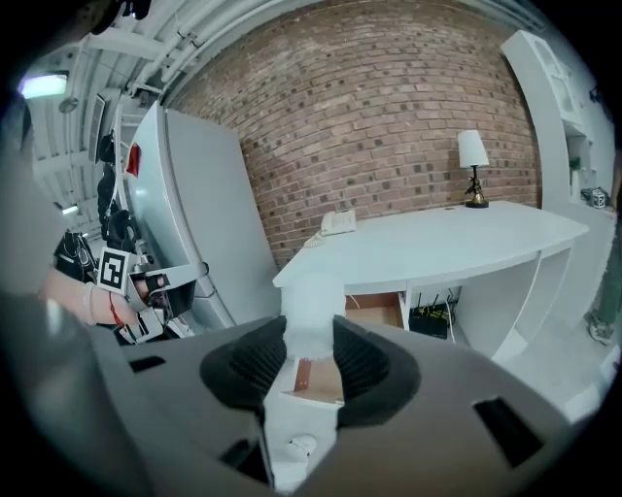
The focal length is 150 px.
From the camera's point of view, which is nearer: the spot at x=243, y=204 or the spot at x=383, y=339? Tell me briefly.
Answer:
Pretty sure it's the spot at x=383, y=339.
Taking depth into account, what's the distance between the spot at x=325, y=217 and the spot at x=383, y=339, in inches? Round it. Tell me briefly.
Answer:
27 inches
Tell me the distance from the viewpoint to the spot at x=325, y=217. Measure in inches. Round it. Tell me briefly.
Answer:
Approximately 28 inches.
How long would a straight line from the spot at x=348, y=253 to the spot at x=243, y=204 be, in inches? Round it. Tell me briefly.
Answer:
My estimate is 26 inches.
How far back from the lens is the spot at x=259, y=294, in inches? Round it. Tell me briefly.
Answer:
I'd say 31 inches.
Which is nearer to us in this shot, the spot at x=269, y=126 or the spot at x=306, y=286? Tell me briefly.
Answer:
The closer one is the spot at x=306, y=286.
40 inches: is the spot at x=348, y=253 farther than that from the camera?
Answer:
no
